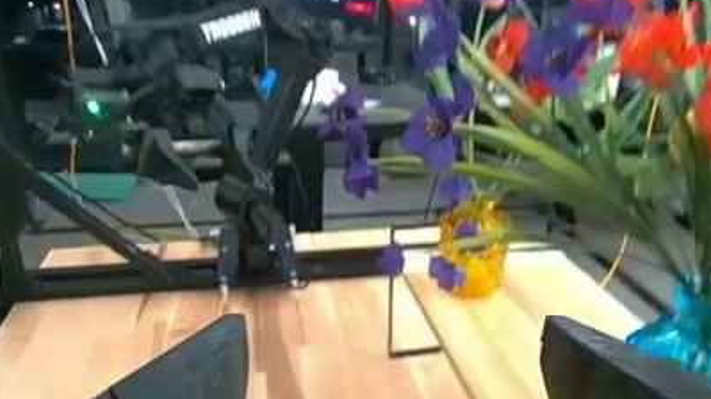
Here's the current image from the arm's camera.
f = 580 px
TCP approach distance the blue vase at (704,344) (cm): 20.1
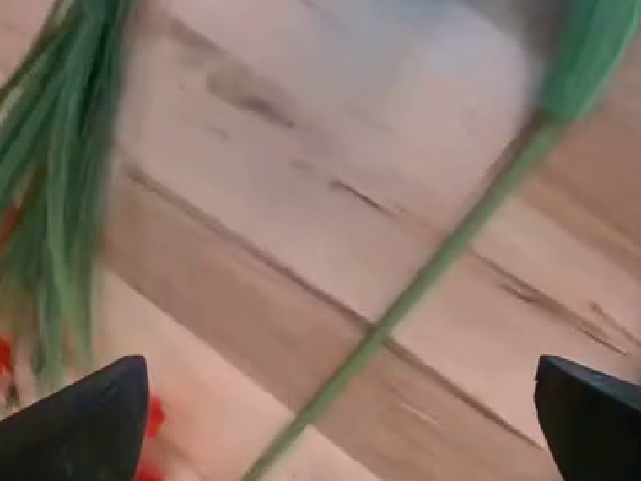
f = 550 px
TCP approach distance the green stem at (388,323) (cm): 6.0
